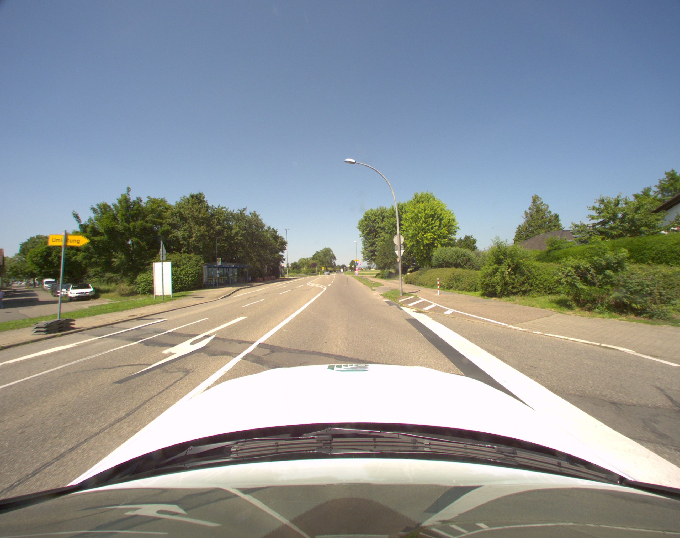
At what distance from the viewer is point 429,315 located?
28.0 feet

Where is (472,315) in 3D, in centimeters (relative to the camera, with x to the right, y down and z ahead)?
(403, 150, 801)

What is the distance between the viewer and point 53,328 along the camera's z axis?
24.1ft

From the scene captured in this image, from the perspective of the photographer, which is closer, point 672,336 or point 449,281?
point 672,336

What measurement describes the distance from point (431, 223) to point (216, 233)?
28.4 m

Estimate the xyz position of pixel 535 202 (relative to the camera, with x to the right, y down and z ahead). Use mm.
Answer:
(31231, -10478, 41701)

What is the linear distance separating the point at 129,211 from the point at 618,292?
105 ft

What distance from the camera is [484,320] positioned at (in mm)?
7275

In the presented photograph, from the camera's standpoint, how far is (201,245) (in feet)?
84.2

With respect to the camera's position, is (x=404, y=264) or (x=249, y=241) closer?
(x=249, y=241)

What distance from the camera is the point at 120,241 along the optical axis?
21777 millimetres

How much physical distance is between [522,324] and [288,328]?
608cm

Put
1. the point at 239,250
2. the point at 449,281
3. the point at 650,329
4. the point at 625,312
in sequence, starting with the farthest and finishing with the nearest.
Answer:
the point at 239,250 → the point at 449,281 → the point at 625,312 → the point at 650,329

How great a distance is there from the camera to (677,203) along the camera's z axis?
670 inches

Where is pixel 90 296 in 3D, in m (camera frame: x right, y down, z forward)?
(-25.25, 2.86, 25.32)

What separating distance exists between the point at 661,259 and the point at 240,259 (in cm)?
3951

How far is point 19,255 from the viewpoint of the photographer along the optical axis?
67682mm

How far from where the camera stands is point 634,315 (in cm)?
691

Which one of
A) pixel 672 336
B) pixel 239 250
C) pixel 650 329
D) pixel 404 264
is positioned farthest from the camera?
pixel 404 264

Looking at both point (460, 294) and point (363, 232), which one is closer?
point (460, 294)

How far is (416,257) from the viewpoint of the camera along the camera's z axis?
38.1m

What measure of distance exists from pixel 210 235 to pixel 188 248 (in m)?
2.41

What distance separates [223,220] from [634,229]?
37.6 metres
